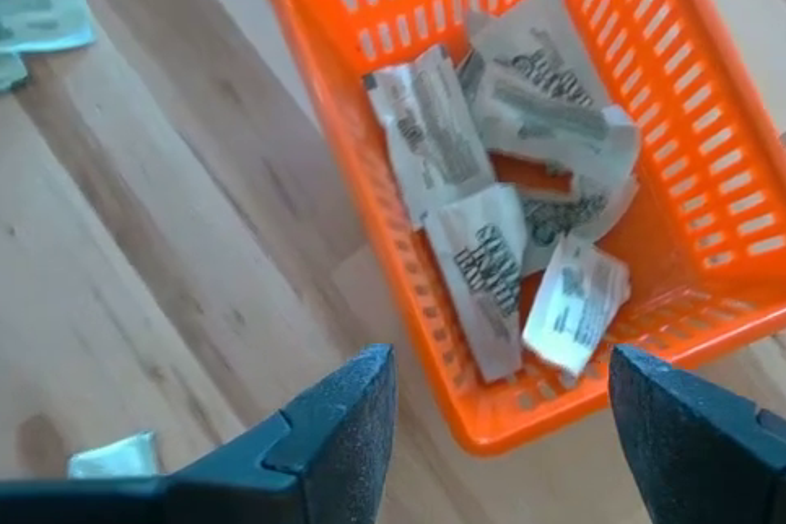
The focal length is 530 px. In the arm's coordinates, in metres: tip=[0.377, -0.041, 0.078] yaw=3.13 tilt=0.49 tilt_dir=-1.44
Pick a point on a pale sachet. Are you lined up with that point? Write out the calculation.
Pale sachet: at (474, 228)
Where the gripper would land: (504, 355)
Error right in the image: about -0.009 m
Error up in the image: about 0.043 m
Image right, in the arm's axes = (cos(yaw), sin(yaw)) = (cos(3.13), sin(3.13)) = (-1.000, 0.012)
Image up, in the arm's axes = (-sin(yaw), cos(yaw)) = (-0.012, -1.000)
Move = error right * image right + error up * image up = -0.009 * (-1.000, 0.012) + 0.043 * (-0.012, -1.000) = (0.008, -0.043) m
Goal = tip + move = (0.377, -0.041) + (0.008, -0.043) = (0.385, -0.084) m
Length of the move = sqrt(0.008^2 + (-0.043)^2) = 0.044 m
Lined up (within 0.02 m)? 0.044 >= 0.02, so no
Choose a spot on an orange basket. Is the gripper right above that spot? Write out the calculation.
Orange basket: at (720, 241)
Where the gripper would land: (504, 355)
Error right in the image: about 0.073 m
Error up in the image: about 0.038 m
Image right, in the arm's axes = (cos(yaw), sin(yaw)) = (cos(3.13), sin(3.13)) = (-1.000, 0.012)
Image up, in the arm's axes = (-sin(yaw), cos(yaw)) = (-0.012, -1.000)
Move = error right * image right + error up * image up = 0.073 * (-1.000, 0.012) + 0.038 * (-0.012, -1.000) = (-0.073, -0.037) m
Goal = tip + move = (0.377, -0.041) + (-0.073, -0.037) = (0.304, -0.078) m
Length of the move = sqrt((-0.073)^2 + (-0.037)^2) = 0.082 m
Lined up (within 0.02 m)? 0.082 >= 0.02, so no
